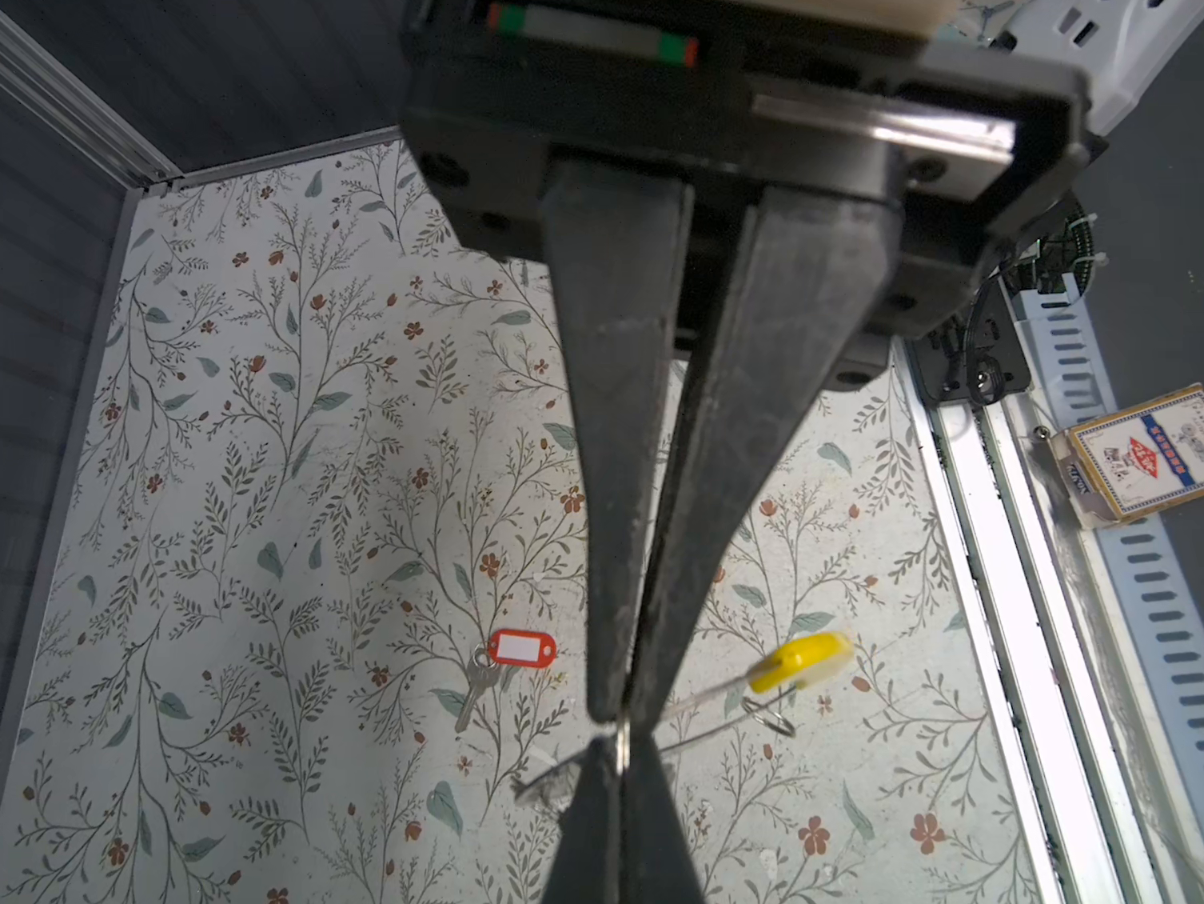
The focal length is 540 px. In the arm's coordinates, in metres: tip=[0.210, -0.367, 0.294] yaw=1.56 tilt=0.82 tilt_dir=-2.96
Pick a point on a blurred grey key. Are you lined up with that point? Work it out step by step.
Blurred grey key: at (548, 783)
Spot straight below the gripper: (696, 692)
Offset right in the image ≈ -0.098 m
Offset up in the image ≈ -0.052 m
Image right, in the arm's axes = (cos(yaw), sin(yaw)) = (cos(1.56), sin(1.56)) = (0.011, 1.000)
Image up, in the arm's axes = (-sin(yaw), cos(yaw)) = (-1.000, 0.011)
Move = offset right · image right + offset up · image up = -0.098 · (0.011, 1.000) + (-0.052) · (-1.000, 0.011) = (0.051, -0.099) m
Target = tip + move = (0.210, -0.367) + (0.051, -0.099) = (0.261, -0.466) m
Length of the move = √(0.051² + (-0.099)²) = 0.111 m
Lined up (within 0.02 m)? 0.111 ≥ 0.02, so no
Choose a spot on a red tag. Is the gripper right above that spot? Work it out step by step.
Red tag: at (522, 649)
Spot straight below the gripper: (696, 692)
Offset right in the image ≈ -0.119 m
Offset up in the image ≈ 0.026 m
Image right, in the arm's axes = (cos(yaw), sin(yaw)) = (cos(1.56), sin(1.56)) = (0.011, 1.000)
Image up, in the arm's axes = (-sin(yaw), cos(yaw)) = (-1.000, 0.011)
Move = offset right · image right + offset up · image up = -0.119 · (0.011, 1.000) + 0.026 · (-1.000, 0.011) = (-0.027, -0.119) m
Target = tip + move = (0.210, -0.367) + (-0.027, -0.119) = (0.183, -0.486) m
Length of the move = √((-0.027)² + (-0.119)²) = 0.122 m
Lined up (within 0.02 m)? 0.122 ≥ 0.02, so no
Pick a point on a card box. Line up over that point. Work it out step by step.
Card box: at (1154, 453)
Spot straight below the gripper: (696, 692)
Offset right in the image ≈ 0.288 m
Offset up in the image ≈ 0.129 m
Image right, in the arm's axes = (cos(yaw), sin(yaw)) = (cos(1.56), sin(1.56)) = (0.011, 1.000)
Image up, in the arm's axes = (-sin(yaw), cos(yaw)) = (-1.000, 0.011)
Move = offset right · image right + offset up · image up = 0.288 · (0.011, 1.000) + 0.129 · (-1.000, 0.011) = (-0.126, 0.289) m
Target = tip + move = (0.210, -0.367) + (-0.126, 0.289) = (0.084, -0.078) m
Length of the move = √((-0.126)² + 0.289²) = 0.315 m
Already lined up (within 0.02 m)? 0.315 ≥ 0.02, so no
